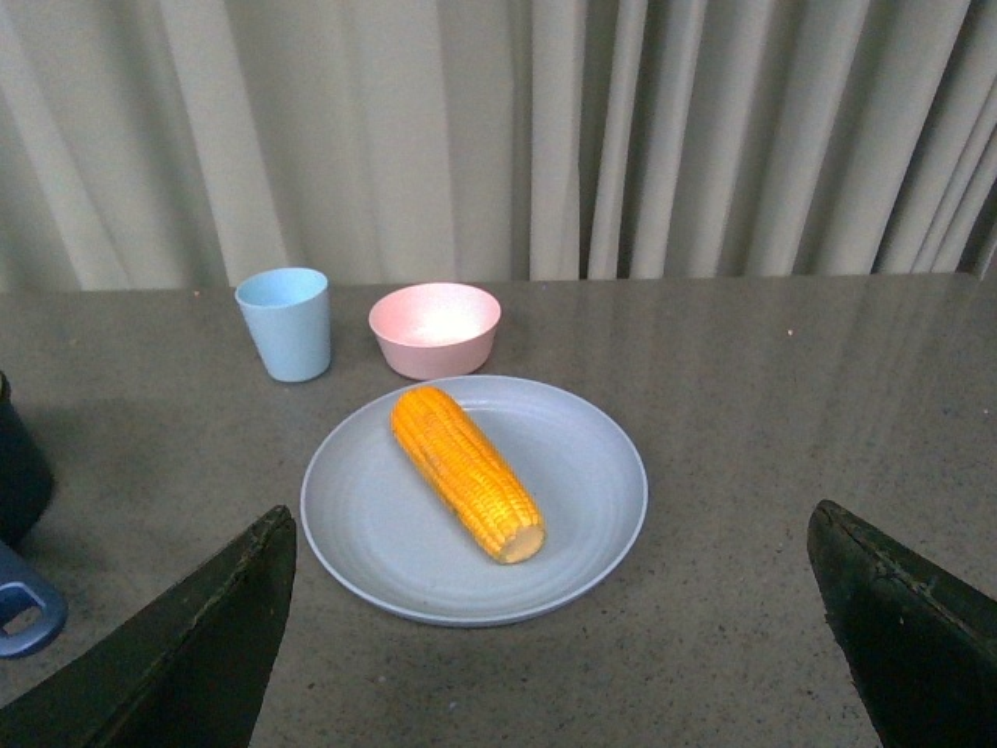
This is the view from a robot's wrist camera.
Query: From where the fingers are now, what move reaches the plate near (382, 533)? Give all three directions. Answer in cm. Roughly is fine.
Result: 8 to the left, then 21 down, then 22 forward
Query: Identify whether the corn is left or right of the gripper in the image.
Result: left
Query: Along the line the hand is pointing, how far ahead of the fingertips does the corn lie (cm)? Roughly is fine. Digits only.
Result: 26
